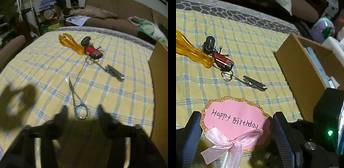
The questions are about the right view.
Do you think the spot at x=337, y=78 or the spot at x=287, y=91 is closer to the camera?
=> The spot at x=287, y=91
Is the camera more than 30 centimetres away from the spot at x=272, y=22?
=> Yes
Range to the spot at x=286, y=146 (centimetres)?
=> Approximately 8.6 centimetres
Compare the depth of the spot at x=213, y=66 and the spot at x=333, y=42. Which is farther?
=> The spot at x=333, y=42
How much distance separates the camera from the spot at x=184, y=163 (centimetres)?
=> Approximately 6.9 centimetres
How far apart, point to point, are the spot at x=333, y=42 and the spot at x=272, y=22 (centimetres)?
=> Approximately 28.7 centimetres
